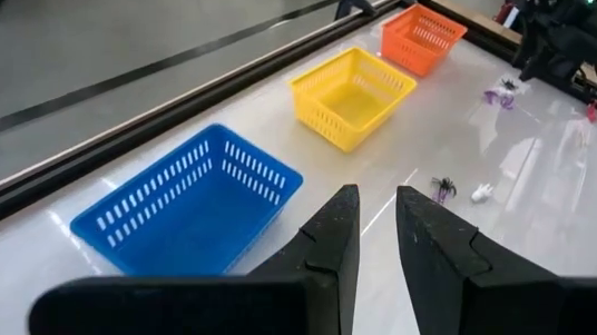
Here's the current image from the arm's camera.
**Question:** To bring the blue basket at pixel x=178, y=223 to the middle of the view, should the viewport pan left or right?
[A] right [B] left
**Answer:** B

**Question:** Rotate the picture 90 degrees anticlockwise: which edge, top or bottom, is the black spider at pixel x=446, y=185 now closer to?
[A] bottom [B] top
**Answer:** B

